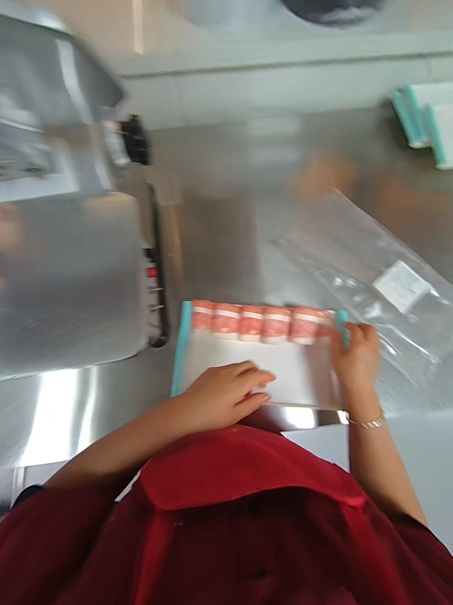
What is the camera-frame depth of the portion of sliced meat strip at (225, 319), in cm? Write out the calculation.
Edge pixels: (227, 303), (227, 338)
True size parallel to the image plane ≈ 7.3 cm
Apparent size = 338 − 303 = 35 px
Focal length ≈ 230 px
Depth = focal length × true size ÷ apparent size = 230 × 7.3 ÷ 35 = 48.0 cm
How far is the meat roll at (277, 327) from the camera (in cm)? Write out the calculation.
Edge pixels: (275, 306), (275, 343)
True size parallel to the image plane ≈ 7.5 cm
Apparent size = 343 − 306 = 37 px
Depth = focal length × true size ÷ apparent size = 230 × 7.5 ÷ 37 = 46.6 cm
